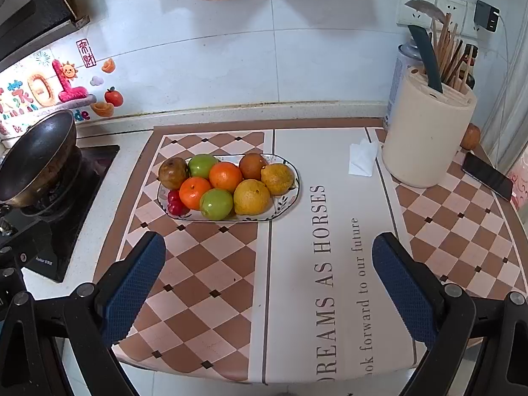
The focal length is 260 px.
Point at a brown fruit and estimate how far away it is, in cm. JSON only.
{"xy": [174, 169], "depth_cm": 46.2}
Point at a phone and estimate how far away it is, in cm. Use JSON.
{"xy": [476, 168], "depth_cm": 47.6}
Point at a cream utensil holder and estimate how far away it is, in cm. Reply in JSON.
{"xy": [429, 123], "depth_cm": 37.7}
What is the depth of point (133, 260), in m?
0.087
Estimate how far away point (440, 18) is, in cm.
32.0
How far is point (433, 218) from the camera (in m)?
0.420
